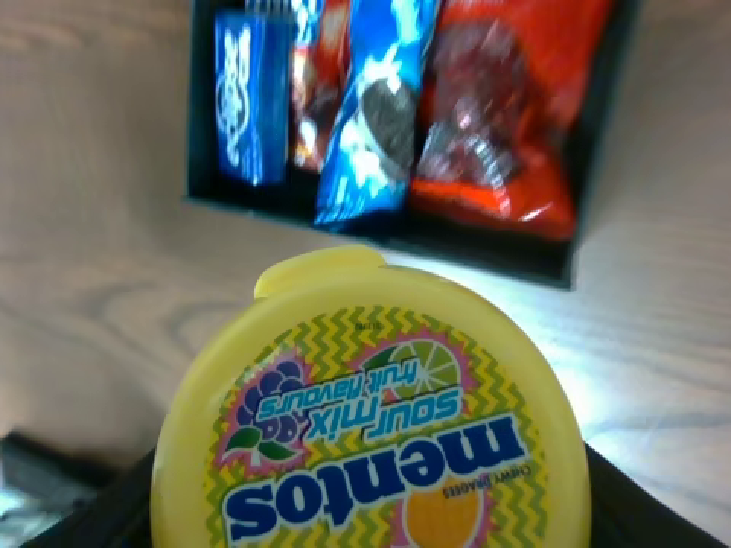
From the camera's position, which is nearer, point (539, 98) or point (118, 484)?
point (118, 484)

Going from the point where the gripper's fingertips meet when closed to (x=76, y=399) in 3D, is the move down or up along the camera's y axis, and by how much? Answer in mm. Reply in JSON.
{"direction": "down", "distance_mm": 87}

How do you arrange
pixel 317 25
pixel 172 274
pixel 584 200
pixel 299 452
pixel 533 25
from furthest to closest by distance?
pixel 172 274 > pixel 584 200 > pixel 317 25 > pixel 533 25 > pixel 299 452

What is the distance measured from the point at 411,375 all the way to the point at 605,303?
9.06 inches

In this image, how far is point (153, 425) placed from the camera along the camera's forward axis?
17.11 inches

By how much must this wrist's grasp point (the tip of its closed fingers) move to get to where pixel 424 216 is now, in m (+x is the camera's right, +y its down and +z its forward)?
(0.030, -0.063, 0.151)

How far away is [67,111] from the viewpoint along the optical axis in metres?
0.389

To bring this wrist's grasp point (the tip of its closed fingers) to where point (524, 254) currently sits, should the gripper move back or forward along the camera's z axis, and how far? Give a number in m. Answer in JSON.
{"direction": "forward", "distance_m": 0.124}

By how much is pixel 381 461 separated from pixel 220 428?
23 millimetres

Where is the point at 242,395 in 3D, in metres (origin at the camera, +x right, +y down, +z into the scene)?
(-0.017, 0.017, 0.070)

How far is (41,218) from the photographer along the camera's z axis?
1.410ft

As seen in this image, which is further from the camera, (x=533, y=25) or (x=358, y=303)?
(x=533, y=25)

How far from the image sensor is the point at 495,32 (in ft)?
0.697

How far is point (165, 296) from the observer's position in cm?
39.2

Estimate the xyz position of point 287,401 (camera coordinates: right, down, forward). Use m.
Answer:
(-0.011, 0.018, 0.069)

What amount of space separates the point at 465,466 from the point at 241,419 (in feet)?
0.102

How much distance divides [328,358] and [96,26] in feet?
1.298

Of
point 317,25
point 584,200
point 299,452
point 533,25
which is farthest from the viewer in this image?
point 584,200

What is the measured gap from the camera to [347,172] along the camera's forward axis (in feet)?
0.747

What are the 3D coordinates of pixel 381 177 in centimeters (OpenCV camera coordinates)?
(0.7, -4.4, 22.6)

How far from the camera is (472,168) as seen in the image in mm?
225

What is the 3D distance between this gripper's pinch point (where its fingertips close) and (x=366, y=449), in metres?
0.030

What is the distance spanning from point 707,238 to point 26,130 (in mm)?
496

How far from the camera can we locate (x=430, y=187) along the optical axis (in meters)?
0.239

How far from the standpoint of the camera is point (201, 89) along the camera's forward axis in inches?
9.75

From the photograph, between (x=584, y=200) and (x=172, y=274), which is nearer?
(x=584, y=200)

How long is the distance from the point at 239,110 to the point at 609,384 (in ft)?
0.802
